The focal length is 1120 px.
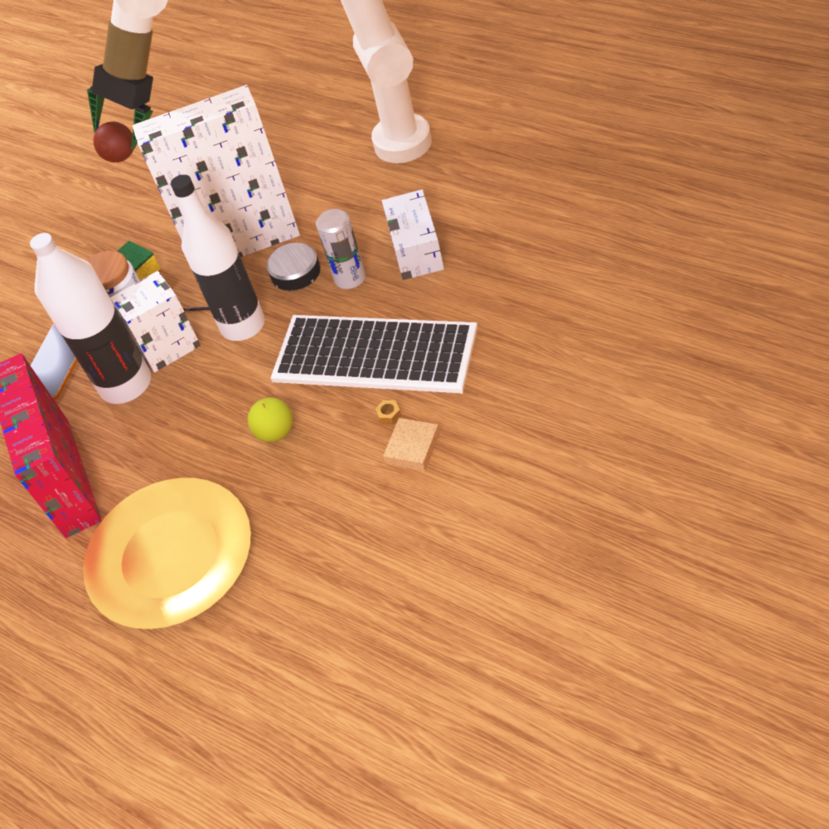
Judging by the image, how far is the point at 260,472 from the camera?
162.0 cm

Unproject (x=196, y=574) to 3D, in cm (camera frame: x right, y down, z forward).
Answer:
(-29.9, 22.0, 152.7)

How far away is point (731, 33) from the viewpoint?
2.05m

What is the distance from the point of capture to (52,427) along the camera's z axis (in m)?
1.58

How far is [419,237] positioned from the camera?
1.76m

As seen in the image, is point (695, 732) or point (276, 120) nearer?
point (695, 732)

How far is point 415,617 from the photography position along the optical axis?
1.44 metres

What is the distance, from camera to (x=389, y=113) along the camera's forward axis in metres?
1.93

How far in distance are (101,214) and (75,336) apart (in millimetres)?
494

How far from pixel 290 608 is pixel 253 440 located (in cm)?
29.4

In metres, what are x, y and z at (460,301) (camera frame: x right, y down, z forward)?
(0.073, -0.179, 1.759)

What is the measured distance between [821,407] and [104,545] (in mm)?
1015

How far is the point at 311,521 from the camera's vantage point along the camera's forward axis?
155.4 cm

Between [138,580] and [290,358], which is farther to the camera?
[290,358]

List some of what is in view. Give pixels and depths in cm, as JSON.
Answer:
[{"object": "can", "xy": [341, 249], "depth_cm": 174.2}, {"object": "ball", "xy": [113, 142], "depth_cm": 180.0}]

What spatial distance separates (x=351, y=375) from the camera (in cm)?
168.2

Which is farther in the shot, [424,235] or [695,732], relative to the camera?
[424,235]

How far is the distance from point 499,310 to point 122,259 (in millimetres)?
593
